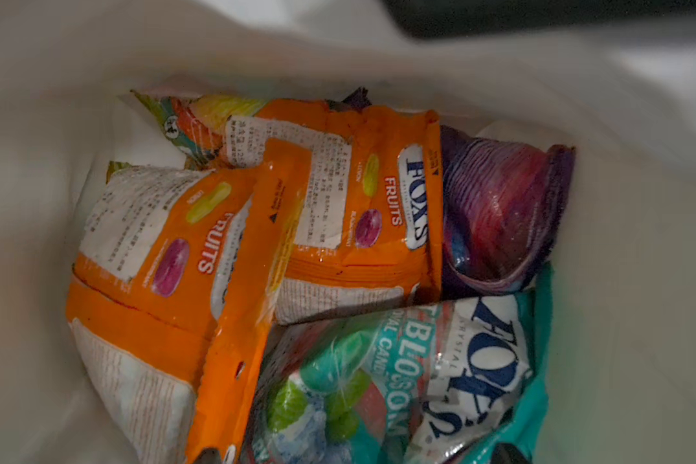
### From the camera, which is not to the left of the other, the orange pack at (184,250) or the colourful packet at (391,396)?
The colourful packet.

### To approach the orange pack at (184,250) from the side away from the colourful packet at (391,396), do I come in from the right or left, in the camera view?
Left.

